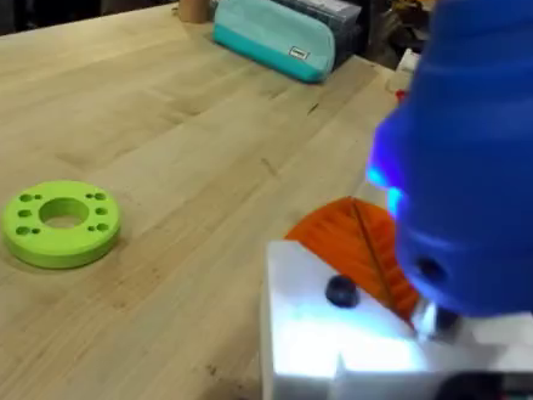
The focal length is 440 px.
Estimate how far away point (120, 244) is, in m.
0.358
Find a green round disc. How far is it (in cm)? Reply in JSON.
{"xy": [52, 247], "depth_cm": 31.8}
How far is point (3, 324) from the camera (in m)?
0.286
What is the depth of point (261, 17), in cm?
70.7
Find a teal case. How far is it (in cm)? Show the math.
Position in the image: (264, 29)
Opposite edges: (216, 11), (332, 60)
Size in pixels = √((332 − 216)² + (60 − 11)²) = 126 px
Physical size ≈ 20.9 cm
Distance = focal length × physical size ÷ size in pixels = 440 × 20.9 ÷ 126 = 73.0 cm
